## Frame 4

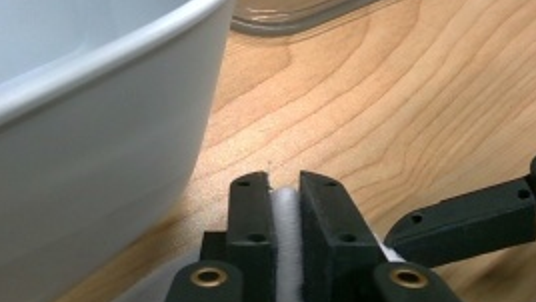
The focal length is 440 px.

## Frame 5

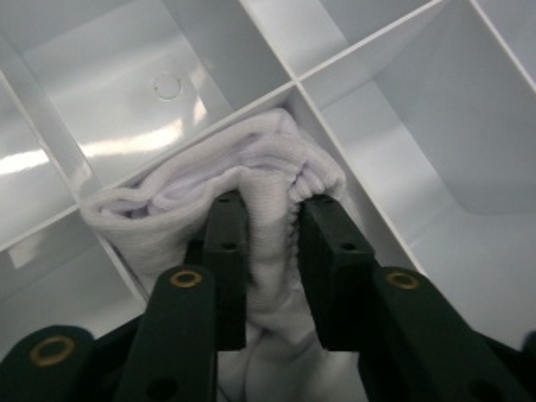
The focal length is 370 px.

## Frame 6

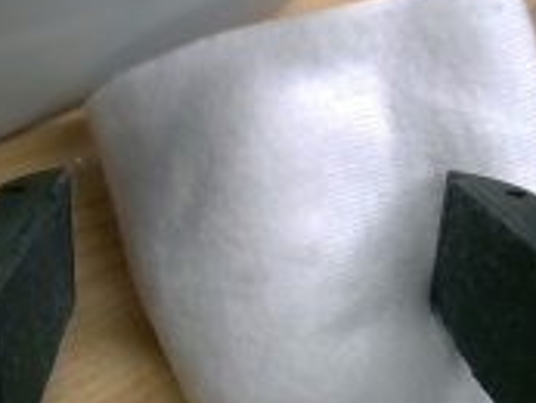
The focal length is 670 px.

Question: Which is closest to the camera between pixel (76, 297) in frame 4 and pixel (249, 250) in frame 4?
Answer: pixel (249, 250) in frame 4

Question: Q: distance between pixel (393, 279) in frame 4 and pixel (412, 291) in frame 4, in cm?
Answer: 0.4 cm

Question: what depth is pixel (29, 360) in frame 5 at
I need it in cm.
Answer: 5.0 cm

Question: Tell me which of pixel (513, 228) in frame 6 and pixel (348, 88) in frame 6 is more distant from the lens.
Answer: pixel (348, 88) in frame 6

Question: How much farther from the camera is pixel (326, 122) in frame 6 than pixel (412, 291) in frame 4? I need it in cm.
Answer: 7.2 cm

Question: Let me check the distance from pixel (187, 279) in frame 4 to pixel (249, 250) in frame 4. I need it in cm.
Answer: 1.4 cm

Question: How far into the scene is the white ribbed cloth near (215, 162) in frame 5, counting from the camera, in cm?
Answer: 12.1 cm

